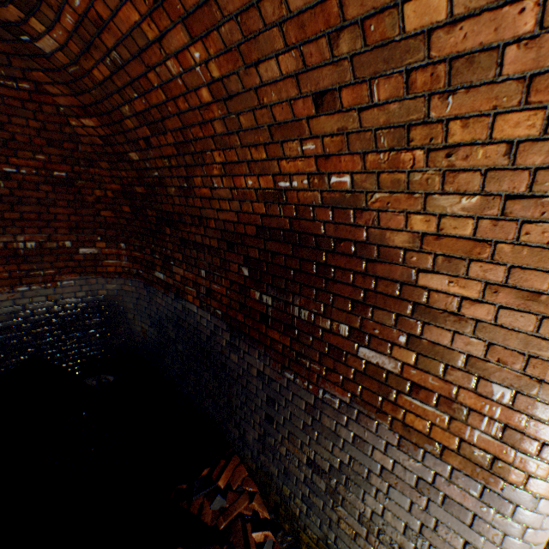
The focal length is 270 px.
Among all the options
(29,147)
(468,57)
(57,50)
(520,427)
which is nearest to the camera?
(468,57)

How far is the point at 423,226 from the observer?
49.4 inches

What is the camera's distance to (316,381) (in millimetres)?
2027

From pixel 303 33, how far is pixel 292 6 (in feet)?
0.28

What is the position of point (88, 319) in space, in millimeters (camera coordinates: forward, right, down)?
(4168, -2820, 684)

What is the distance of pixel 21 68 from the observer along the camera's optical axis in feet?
7.70

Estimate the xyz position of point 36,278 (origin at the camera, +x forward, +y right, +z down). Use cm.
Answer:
(362, -314, 5)

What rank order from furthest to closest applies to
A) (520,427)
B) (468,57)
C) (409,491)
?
(409,491) > (520,427) > (468,57)

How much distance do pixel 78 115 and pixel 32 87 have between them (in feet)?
1.21

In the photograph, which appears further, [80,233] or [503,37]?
[80,233]

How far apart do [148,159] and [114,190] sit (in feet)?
4.01

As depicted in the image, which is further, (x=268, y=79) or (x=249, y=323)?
(x=249, y=323)

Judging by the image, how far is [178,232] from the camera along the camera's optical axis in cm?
304

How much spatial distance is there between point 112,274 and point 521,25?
4.66 metres

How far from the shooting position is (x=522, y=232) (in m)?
1.02

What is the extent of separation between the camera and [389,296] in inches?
59.5

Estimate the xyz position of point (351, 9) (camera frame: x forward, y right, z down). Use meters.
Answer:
(0.94, 0.26, -0.90)

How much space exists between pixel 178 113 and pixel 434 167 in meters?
1.70

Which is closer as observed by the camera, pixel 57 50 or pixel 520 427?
pixel 520 427

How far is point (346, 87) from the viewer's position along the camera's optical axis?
1.13 m

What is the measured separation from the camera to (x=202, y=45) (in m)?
1.39

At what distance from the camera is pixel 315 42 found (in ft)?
3.54

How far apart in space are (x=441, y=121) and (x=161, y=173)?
2468mm
